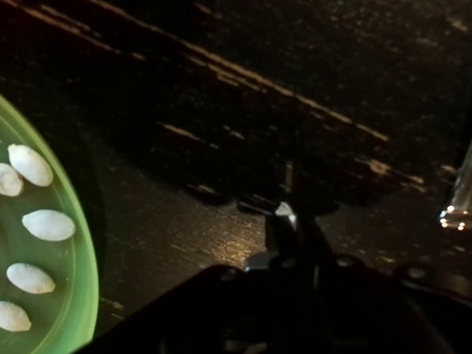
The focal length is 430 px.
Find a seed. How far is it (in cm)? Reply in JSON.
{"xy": [48, 224], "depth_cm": 17.0}
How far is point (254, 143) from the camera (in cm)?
16.5
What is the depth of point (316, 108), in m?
0.16
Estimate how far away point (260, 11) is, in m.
0.15
